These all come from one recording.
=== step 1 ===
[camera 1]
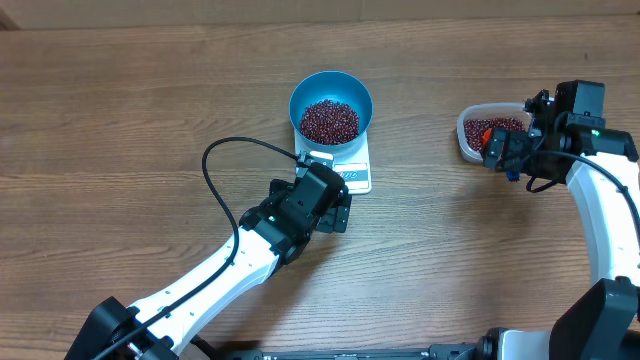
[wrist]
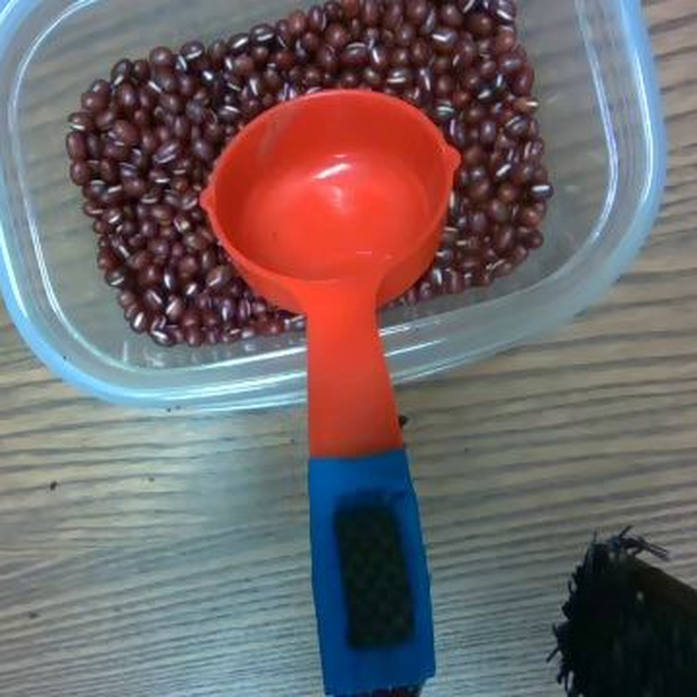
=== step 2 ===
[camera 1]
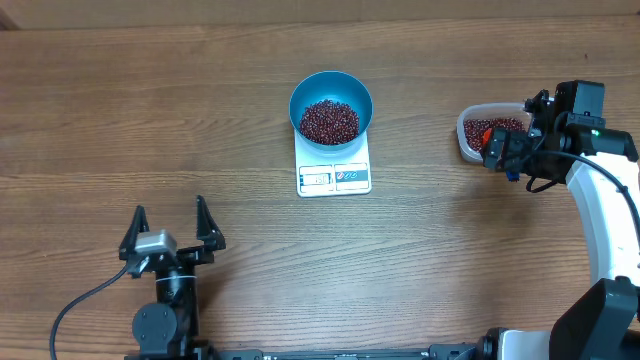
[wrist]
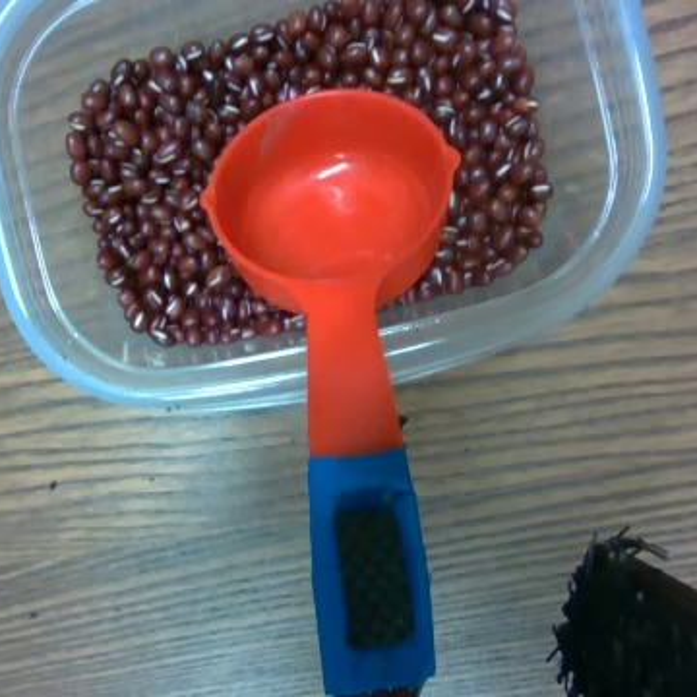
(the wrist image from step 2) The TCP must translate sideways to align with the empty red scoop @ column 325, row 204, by 1.5cm to the right.
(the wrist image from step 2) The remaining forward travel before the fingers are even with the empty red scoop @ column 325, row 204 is 11.3cm.
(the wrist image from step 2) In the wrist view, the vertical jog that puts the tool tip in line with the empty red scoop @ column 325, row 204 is 3.2cm up.
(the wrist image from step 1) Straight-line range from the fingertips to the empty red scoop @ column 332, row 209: 11.8cm.
